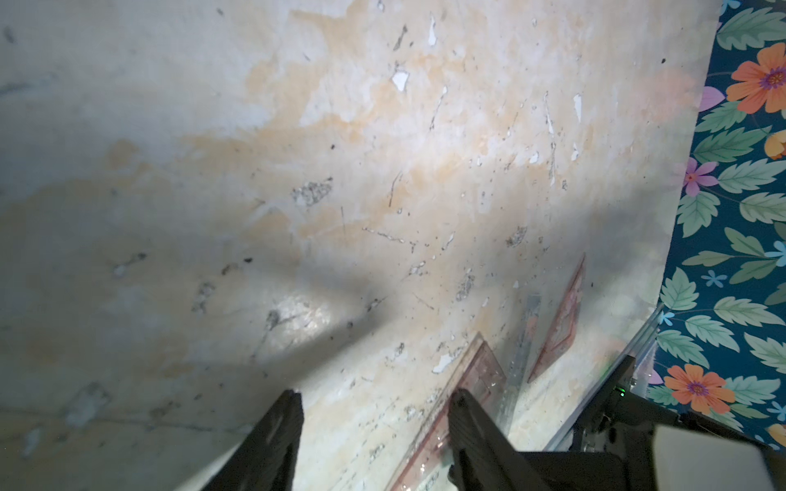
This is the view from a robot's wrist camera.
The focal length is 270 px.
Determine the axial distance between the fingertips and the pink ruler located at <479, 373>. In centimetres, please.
Looks like 6.2 centimetres.
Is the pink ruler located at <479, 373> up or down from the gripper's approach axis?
Move the gripper down.
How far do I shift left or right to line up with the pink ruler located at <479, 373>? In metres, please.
Probably 0.066 metres to the right.
